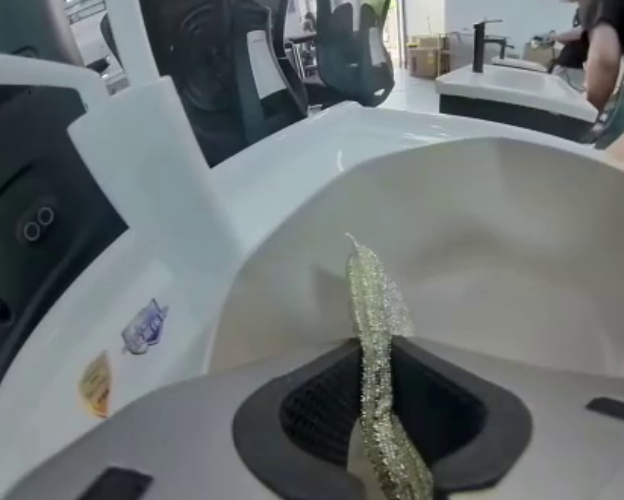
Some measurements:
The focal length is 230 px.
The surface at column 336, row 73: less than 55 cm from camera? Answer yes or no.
No
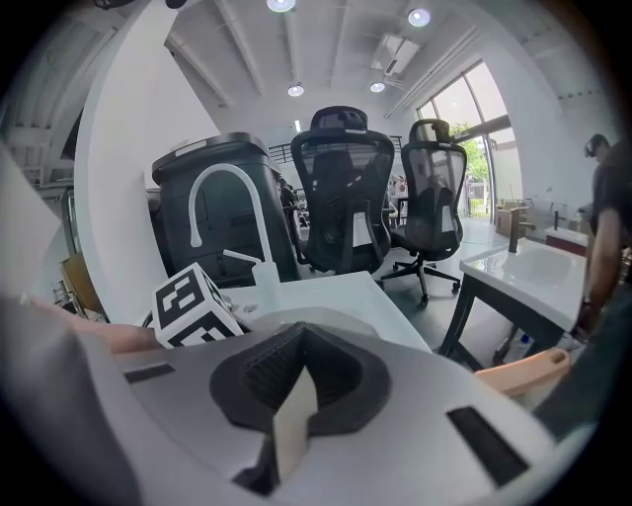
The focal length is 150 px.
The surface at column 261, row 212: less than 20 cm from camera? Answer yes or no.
No
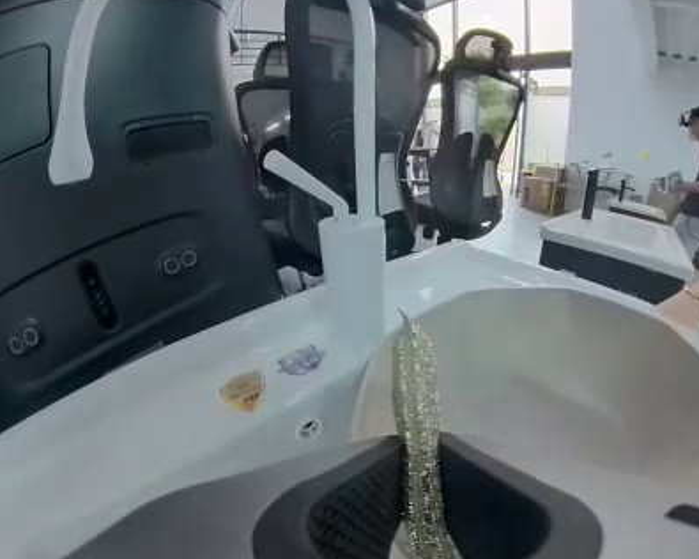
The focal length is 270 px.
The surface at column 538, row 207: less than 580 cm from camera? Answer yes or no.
Yes
